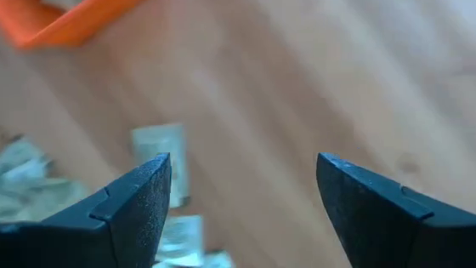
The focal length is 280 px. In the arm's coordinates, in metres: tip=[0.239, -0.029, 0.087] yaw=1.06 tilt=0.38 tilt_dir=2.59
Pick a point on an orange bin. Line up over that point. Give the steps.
Orange bin: at (42, 17)
Where the gripper would land: (233, 143)
Error right in the picture ~ -0.136 m
Error up in the picture ~ 0.090 m
Picture right, in the arm's axes = (cos(yaw), sin(yaw)) = (cos(1.06), sin(1.06)) = (0.489, 0.872)
Picture up, in the arm's axes = (-sin(yaw), cos(yaw)) = (-0.872, 0.489)
Move = error right * picture right + error up * picture up = -0.136 * (0.489, 0.872) + 0.090 * (-0.872, 0.489) = (-0.145, -0.075) m
Goal = tip + move = (0.239, -0.029) + (-0.145, -0.075) = (0.094, -0.104) m
Distance to move = sqrt((-0.145)**2 + (-0.075)**2) = 0.163 m
Lined up to begin with (within 0.02 m)? 0.163 >= 0.02, so no
